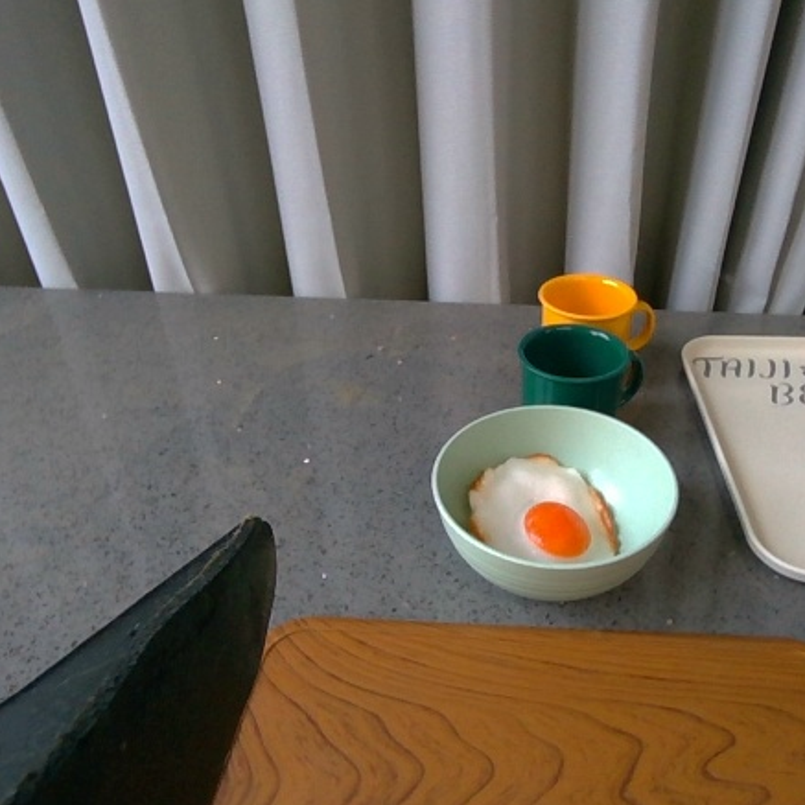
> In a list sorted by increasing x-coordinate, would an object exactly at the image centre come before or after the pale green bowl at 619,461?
before
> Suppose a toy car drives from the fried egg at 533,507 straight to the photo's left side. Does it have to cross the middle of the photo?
yes
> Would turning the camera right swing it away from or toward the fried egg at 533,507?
toward
